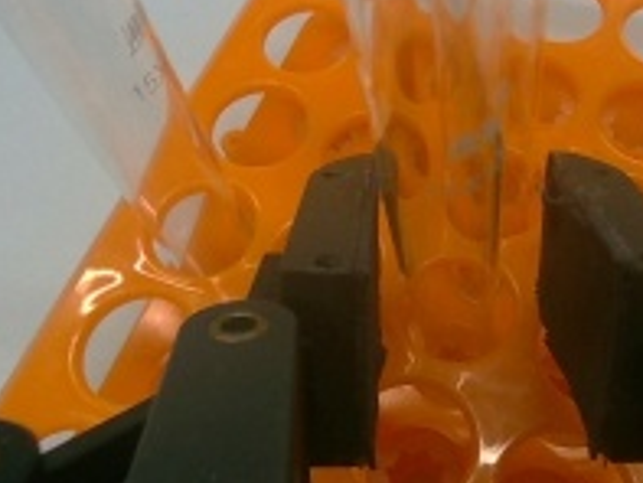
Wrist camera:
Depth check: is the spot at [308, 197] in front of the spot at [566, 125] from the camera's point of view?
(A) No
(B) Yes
B
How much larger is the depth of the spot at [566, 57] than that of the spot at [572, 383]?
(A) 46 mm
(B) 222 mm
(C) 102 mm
A
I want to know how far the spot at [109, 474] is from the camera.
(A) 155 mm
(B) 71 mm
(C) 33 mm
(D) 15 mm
B
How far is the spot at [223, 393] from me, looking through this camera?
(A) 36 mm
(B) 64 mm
B
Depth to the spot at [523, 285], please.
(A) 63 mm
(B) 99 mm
B
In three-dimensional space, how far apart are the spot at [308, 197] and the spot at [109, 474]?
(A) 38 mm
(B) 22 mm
A
